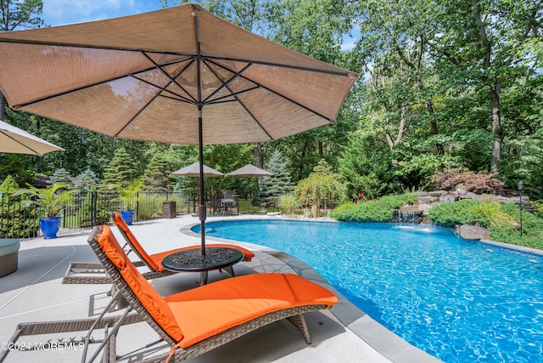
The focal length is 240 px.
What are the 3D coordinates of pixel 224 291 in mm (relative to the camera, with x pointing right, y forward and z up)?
(-421, 2184, -978)

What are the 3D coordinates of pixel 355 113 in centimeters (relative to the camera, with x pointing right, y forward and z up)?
(796, 2328, 647)

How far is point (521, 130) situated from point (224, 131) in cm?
1698

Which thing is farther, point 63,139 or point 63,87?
point 63,139

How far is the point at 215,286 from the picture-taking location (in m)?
2.28

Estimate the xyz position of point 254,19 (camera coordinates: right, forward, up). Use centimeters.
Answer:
(-128, 1889, 1253)

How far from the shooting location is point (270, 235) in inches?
338

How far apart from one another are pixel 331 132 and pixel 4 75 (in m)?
18.8

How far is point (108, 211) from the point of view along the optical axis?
8719 mm

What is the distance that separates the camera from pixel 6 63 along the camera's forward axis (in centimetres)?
206

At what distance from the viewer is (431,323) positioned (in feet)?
10.3

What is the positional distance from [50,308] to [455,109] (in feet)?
54.9

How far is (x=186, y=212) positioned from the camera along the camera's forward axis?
14305 millimetres

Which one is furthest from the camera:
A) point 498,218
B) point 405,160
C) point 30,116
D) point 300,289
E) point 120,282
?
point 30,116

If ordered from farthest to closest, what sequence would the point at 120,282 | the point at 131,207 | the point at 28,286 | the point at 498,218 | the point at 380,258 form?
the point at 131,207, the point at 498,218, the point at 380,258, the point at 28,286, the point at 120,282

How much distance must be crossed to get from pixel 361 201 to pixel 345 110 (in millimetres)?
13262

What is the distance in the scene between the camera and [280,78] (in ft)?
9.46

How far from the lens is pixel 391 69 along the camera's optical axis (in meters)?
15.2

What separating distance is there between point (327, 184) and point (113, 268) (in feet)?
39.9

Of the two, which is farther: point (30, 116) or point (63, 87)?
point (30, 116)

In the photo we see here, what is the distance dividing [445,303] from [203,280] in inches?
137

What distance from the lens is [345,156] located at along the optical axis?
563 inches

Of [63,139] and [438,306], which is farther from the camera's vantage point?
[63,139]
